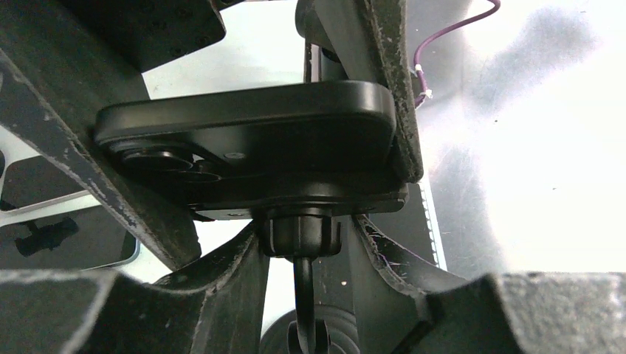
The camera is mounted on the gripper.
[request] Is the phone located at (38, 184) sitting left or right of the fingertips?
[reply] Left
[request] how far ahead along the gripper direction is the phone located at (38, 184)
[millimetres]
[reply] Roughly 142 mm
